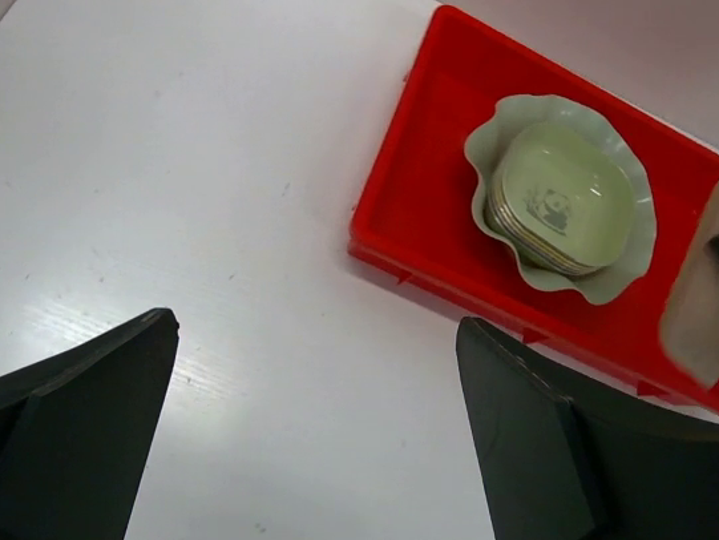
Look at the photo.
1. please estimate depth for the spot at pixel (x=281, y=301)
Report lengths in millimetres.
roughly 476 millimetres
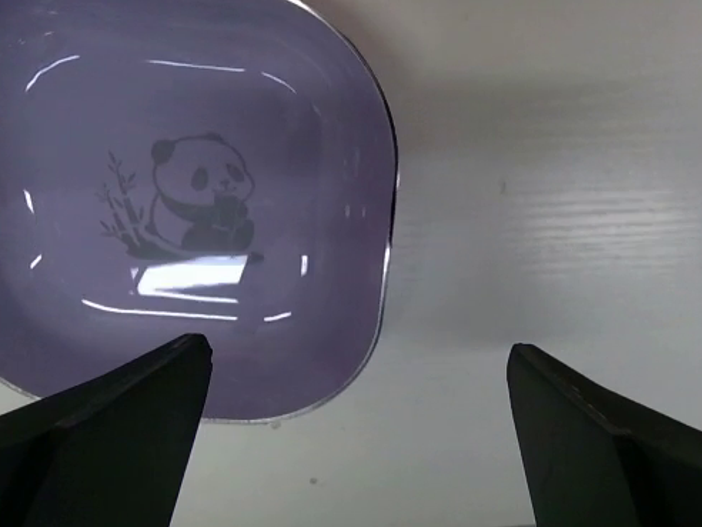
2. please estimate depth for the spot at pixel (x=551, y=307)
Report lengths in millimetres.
roughly 223 millimetres
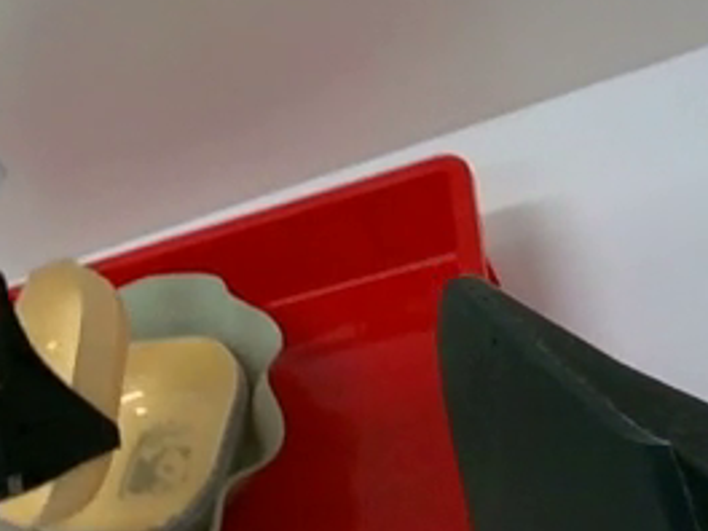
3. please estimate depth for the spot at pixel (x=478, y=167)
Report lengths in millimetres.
roughly 762 millimetres
